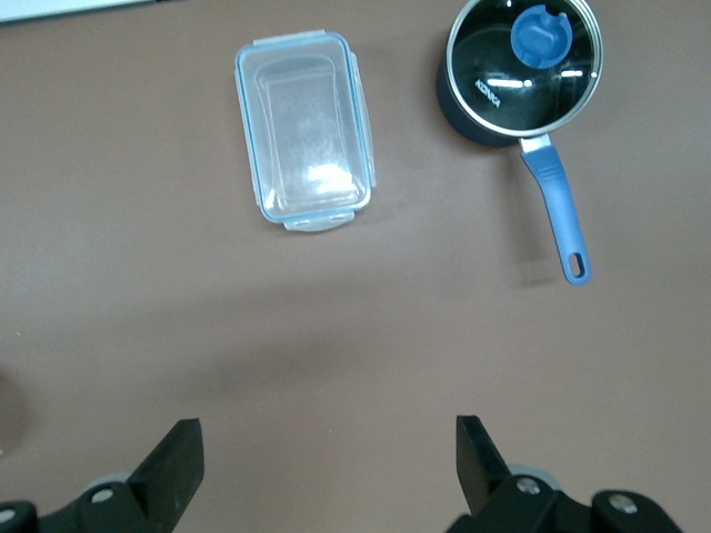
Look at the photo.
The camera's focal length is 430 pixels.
[INFO] measured depth of pixel (202, 99): 554 mm
[INFO] estimated depth of pixel (599, 167): 559 mm
[INFO] pixel (530, 81) z-depth: 477 mm
[INFO] pixel (366, 382) ↔ pixel (530, 81) distance: 420 mm
[INFO] pixel (246, 494) range from camera: 594 mm
[INFO] pixel (599, 167) / pixel (246, 494) distance: 652 mm
